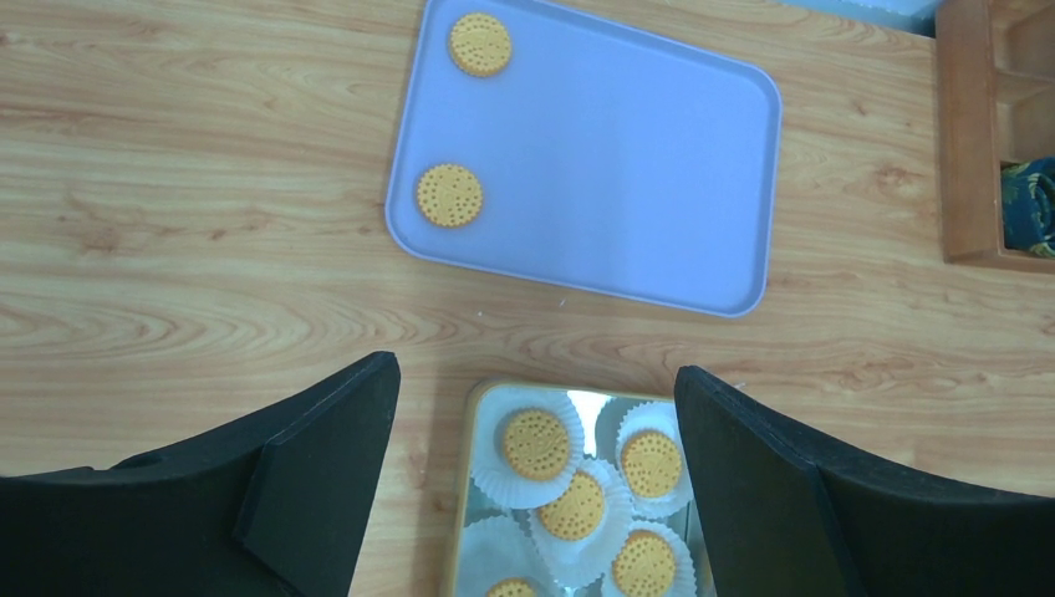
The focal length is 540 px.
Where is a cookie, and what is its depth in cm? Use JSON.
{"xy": [536, 444], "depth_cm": 37.7}
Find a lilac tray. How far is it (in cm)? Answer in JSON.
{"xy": [613, 137], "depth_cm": 43.6}
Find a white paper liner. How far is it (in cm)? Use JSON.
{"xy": [514, 491], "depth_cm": 36.4}
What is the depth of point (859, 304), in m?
0.479
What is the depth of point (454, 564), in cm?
35.0
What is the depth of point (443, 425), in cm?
38.7
